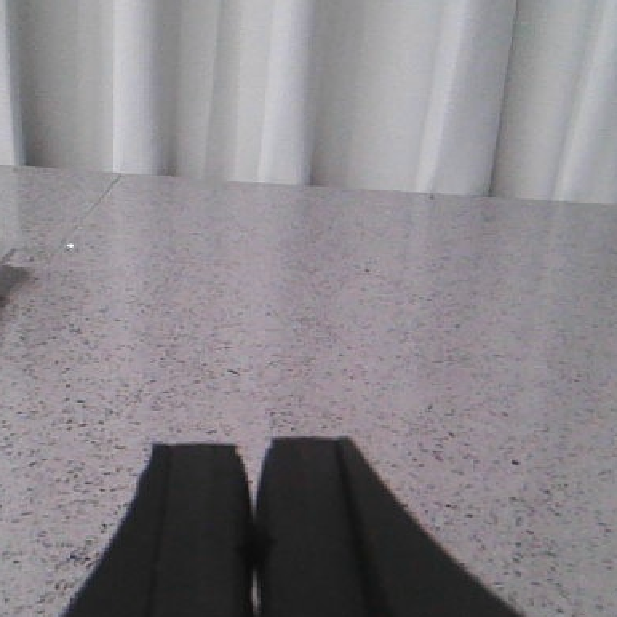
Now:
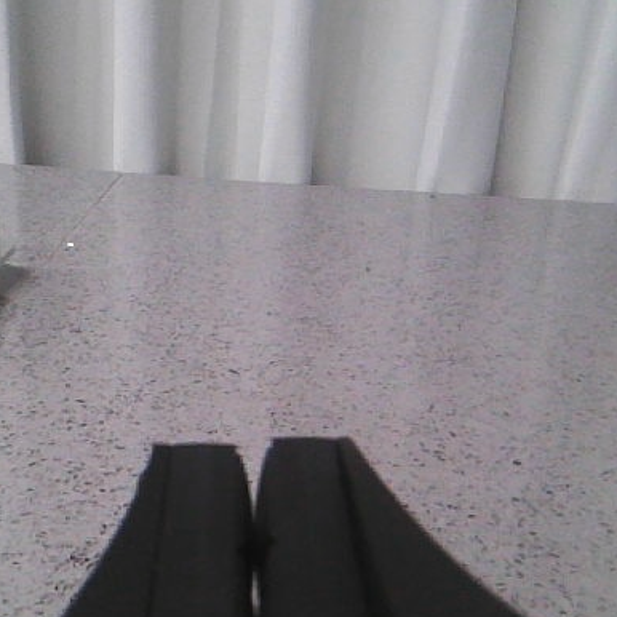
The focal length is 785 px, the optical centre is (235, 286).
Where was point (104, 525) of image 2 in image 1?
[104, 524]
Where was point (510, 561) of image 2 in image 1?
[508, 560]
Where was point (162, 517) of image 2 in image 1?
on the gripper
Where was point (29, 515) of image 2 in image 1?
[30, 514]
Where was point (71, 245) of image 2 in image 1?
[70, 246]
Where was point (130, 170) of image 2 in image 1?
[129, 171]
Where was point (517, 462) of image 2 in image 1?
[515, 462]
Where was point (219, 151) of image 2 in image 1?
[219, 151]
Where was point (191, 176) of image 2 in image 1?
[190, 177]
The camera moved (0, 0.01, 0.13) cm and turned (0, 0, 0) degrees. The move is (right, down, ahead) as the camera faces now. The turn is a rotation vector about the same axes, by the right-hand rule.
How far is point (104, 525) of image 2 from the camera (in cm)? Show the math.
In image 1: (104, 524)
Lens distortion: small
With the camera's turn undone = (104, 524) rotated by (0, 0, 0) degrees = (104, 524)
Parallax in y = 524 - 525 = -1 px, too small to triangulate
Estimated depth: about 26.3 cm
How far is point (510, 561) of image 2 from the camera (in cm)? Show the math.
In image 1: (508, 560)
Lens distortion: small
With the camera's turn undone = (508, 560) rotated by (0, 0, 0) degrees = (508, 560)
Parallax in x = 508 - 510 = -2 px, too small to triangulate
Estimated depth: about 25.7 cm
